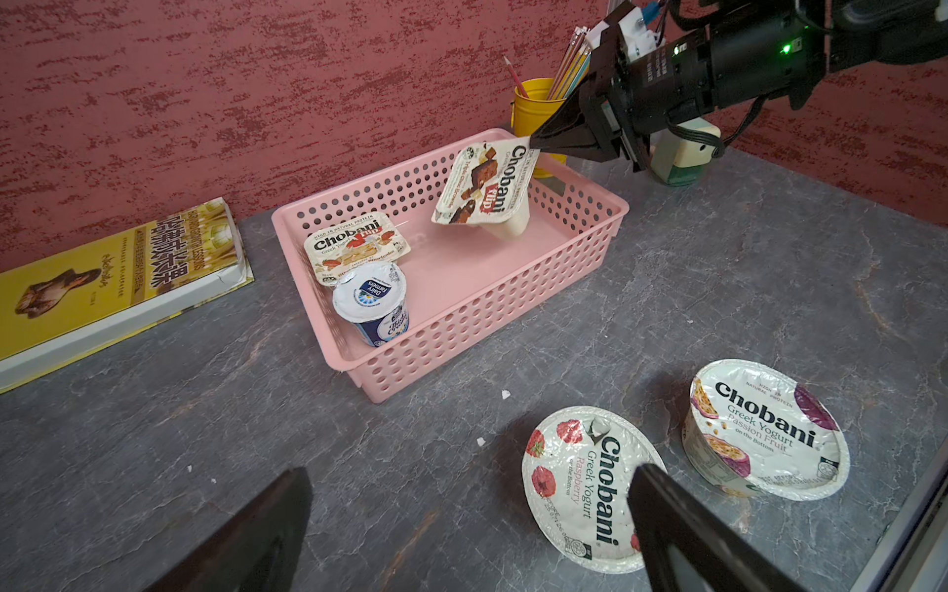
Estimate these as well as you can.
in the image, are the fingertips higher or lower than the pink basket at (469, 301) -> lower
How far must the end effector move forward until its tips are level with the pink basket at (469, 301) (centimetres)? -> 20.2 cm
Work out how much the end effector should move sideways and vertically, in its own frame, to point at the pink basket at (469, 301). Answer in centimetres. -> left by 0.1 cm, down by 5.3 cm
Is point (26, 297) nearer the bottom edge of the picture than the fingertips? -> no
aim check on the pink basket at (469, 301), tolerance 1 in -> no
